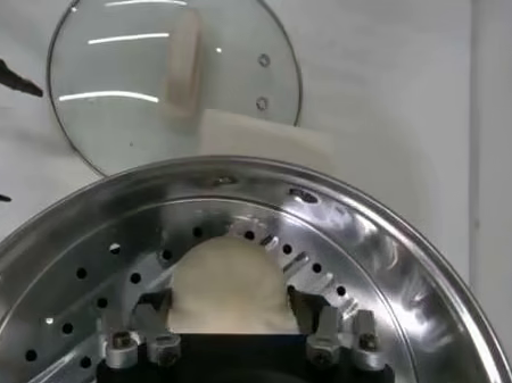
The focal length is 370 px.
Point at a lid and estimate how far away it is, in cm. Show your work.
Location: (108, 56)
Opposite edges: (50, 97), (288, 43)
Span in the image = √((288 - 50)² + (97 - 43)²) = 244 px
Physical span ≈ 27.9 cm
Depth = focal length · physical span / span in the image = 370 · 27.9 / 244 = 42.3 cm
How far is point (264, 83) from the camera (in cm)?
43.4
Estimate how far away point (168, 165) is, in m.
0.215
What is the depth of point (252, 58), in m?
0.438
